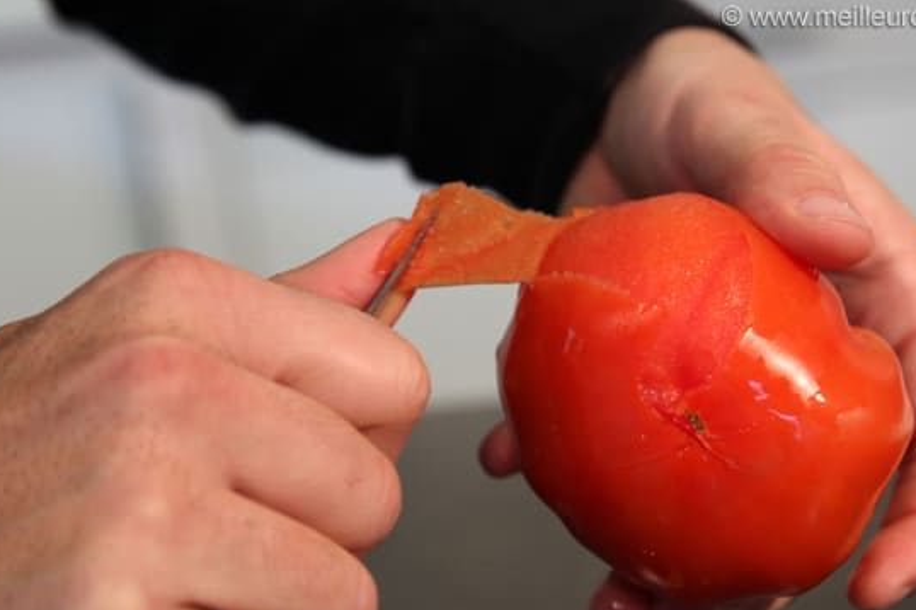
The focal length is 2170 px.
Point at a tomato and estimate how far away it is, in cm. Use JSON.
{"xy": [697, 399], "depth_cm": 42.9}
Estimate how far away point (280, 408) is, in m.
0.390
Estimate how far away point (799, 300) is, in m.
0.442
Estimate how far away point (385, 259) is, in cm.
44.3
